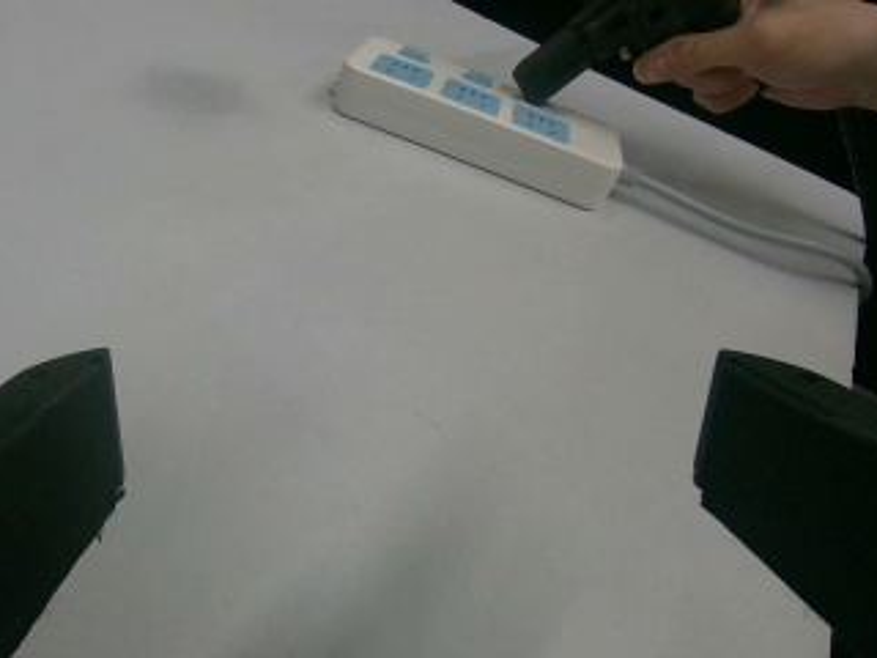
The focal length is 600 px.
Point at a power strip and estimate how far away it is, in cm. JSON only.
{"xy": [431, 102], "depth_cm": 32.4}
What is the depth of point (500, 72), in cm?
46.4
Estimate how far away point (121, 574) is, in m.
0.140
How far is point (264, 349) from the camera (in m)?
0.202
